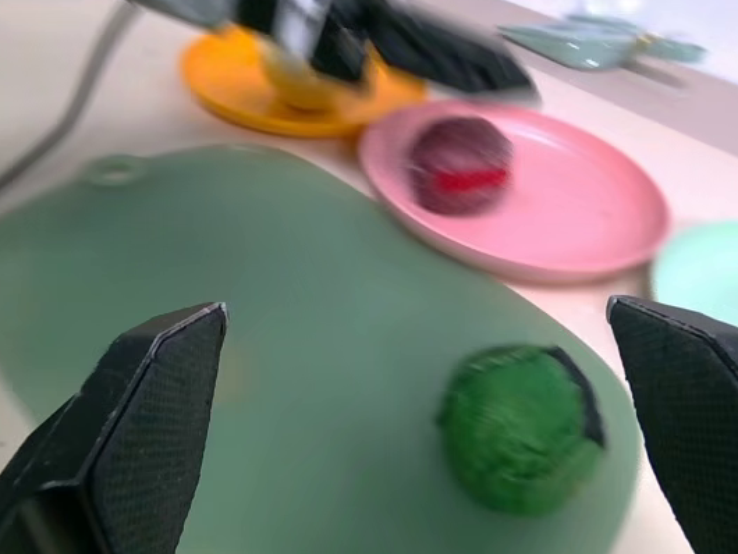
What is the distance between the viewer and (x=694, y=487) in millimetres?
76

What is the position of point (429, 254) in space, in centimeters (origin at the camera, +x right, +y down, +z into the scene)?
(3.3, -1.3, 30.7)

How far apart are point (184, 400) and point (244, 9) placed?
0.703 feet

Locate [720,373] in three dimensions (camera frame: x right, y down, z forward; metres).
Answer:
(0.045, 0.012, 0.070)

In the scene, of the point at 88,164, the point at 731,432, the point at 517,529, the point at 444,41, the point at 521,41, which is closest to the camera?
the point at 731,432

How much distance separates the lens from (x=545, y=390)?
0.187m

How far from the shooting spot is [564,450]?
181 mm

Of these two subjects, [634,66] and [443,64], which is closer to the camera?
[443,64]

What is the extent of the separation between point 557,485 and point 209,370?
0.459 ft

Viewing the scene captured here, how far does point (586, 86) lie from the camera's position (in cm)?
53.0

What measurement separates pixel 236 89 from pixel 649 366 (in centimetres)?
39.9

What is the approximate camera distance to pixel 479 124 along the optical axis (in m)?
0.334

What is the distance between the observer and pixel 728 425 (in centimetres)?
6.9

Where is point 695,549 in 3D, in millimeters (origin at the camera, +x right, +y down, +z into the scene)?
(45, 38, 76)

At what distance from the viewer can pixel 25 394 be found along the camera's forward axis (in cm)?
21.5

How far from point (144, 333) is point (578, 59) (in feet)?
1.998

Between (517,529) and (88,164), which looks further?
(88,164)

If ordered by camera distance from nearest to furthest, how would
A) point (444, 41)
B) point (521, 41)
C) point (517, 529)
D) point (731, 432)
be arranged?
point (731, 432)
point (517, 529)
point (444, 41)
point (521, 41)

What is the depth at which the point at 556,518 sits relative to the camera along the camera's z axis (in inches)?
7.91

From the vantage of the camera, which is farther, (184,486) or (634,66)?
(634,66)

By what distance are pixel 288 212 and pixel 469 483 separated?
0.188 m

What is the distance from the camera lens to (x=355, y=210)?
0.330 meters

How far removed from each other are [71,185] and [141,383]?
0.295 meters
